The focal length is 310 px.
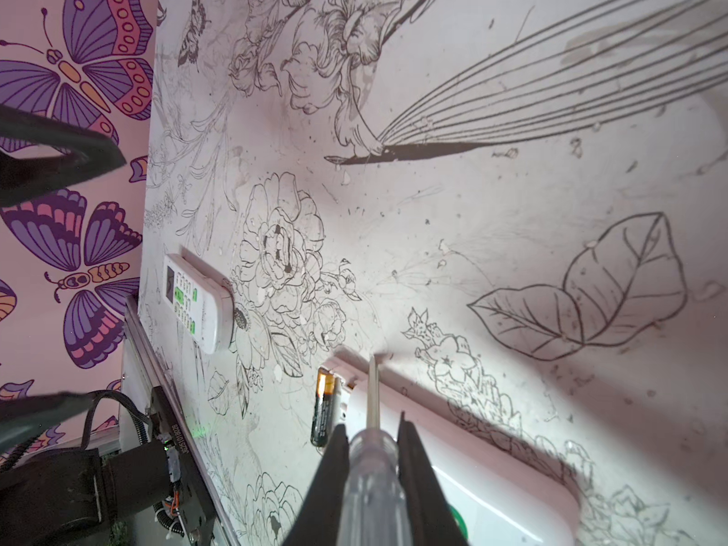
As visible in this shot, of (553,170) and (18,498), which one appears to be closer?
(553,170)

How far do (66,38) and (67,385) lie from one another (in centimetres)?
52.2

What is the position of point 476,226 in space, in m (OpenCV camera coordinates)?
(0.046, -0.018, 0.124)

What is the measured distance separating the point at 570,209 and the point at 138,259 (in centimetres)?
66.0

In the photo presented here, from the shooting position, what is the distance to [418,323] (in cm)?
14.6

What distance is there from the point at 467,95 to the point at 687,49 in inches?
2.54

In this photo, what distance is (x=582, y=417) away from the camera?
0.338 ft

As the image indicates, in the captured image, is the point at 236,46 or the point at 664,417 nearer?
the point at 664,417

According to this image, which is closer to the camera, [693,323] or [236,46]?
[693,323]

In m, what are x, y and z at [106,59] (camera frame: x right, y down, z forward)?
(-0.356, -0.277, 0.429)

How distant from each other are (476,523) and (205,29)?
40.3 centimetres

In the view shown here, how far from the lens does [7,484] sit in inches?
11.17

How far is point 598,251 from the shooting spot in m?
0.097

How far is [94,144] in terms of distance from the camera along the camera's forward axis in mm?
130

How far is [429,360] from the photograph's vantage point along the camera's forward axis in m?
0.143

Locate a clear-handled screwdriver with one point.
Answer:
[371,477]

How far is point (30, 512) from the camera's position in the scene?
11.00 inches

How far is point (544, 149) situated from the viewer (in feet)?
0.349
